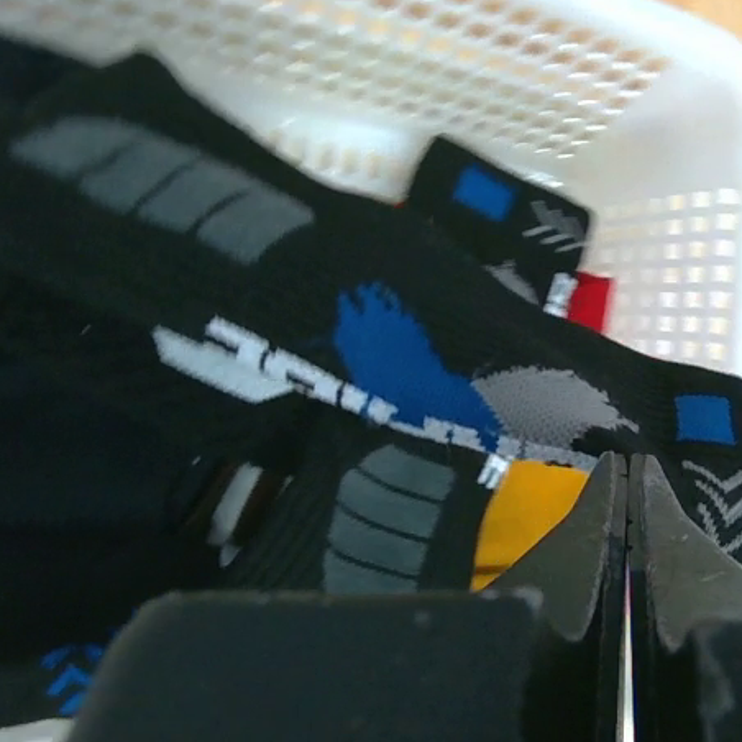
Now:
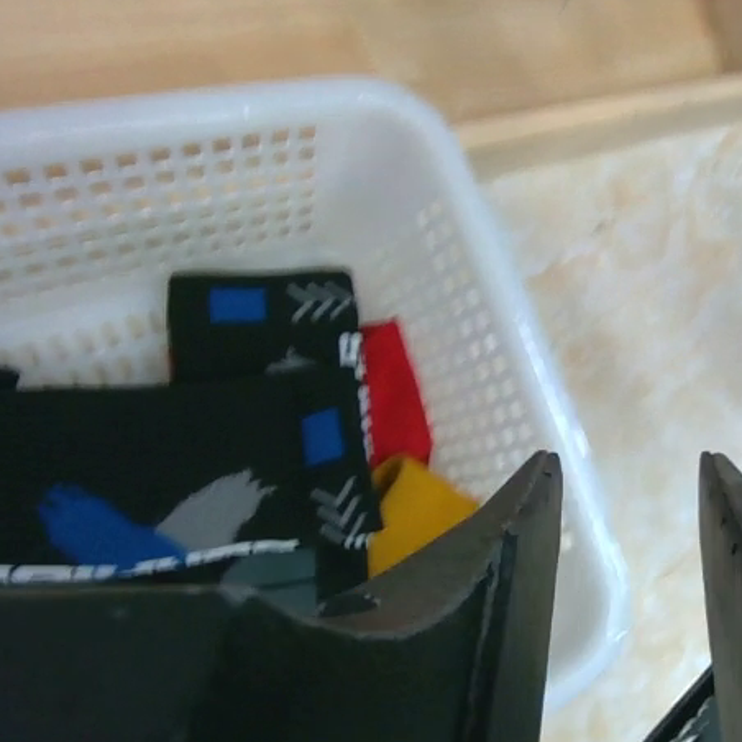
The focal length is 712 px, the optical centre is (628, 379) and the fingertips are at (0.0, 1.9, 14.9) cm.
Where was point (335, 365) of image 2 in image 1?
[543, 298]
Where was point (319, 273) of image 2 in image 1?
[566, 201]
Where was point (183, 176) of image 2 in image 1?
[520, 47]
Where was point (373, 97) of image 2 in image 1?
[736, 68]
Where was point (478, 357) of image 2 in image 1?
[691, 358]
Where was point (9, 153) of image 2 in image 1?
out of view
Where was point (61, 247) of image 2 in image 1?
[370, 57]
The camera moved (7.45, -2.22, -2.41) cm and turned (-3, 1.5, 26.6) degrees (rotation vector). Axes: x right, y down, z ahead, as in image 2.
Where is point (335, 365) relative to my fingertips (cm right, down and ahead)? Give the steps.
Match in image 1: (543, 298)
Lens distortion: small
With the camera's turn undone = (543, 298) rotated by (3, -1.5, -26.6) degrees = (488, 312)
Shift in x = 488 - 335 = 153 px
Pixels from centre = 488 - 628 = -140 px
Depth = (focal length * move right - pixels from centre * move ahead) / shift = (712 * 7.45 - (-140) * (-2.41)) / 153 = (5304.4 - 337.4) / 153 = 4967 / 153 = 32.5 cm
Right of the camera = (x - centre x) * depth / focal length = (335 - 628) * 32.5 / 712 = -13.4 cm
Down from the camera = (y - centre y) * depth / focal length = (365 - 379) * 32.5 / 712 = -0.6 cm
From the fingertips = (right, down, depth) - fingertips = (-13.4, -0.6, 32.5) - (0.0, 1.9, 14.9) = (-13.4, -2.5, 17.6) cm
If I closed now, would that point be between the fingertips? no
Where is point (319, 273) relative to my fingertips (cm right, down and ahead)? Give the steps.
Match in image 1: (566, 201)
Lens distortion: small
With the camera's turn undone = (566, 201) rotated by (3, -1.5, -26.6) degrees = (464, 213)
Shift in x = 464 - 319 = 145 px
Pixels from centre = 464 - 628 = -164 px
Depth = (focal length * move right - pixels from centre * move ahead) / shift = (712 * 7.45 - (-164) * (-2.41)) / 145 = (5304.4 - 395.24) / 145 = 4909.16 / 145 = 33.9 cm
Right of the camera = (x - centre x) * depth / focal length = (319 - 628) * 33.9 / 712 = -14.7 cm
Down from the camera = (y - centre y) * depth / focal length = (273 - 379) * 33.9 / 712 = -5.0 cm
From the fingertips = (right, down, depth) - fingertips = (-14.7, -5.0, 33.9) - (0.0, 1.9, 14.9) = (-14.7, -6.9, 19.0) cm
If I closed now, would that point be between the fingertips? no
